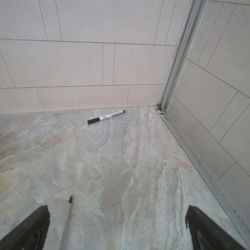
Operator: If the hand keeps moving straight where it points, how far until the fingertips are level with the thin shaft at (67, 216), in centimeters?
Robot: 10.6 cm.
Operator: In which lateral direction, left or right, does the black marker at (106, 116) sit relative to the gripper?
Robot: Left.
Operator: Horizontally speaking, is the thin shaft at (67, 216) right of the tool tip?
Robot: No.
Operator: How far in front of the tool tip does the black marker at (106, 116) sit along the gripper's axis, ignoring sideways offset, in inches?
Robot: 15.0 in.
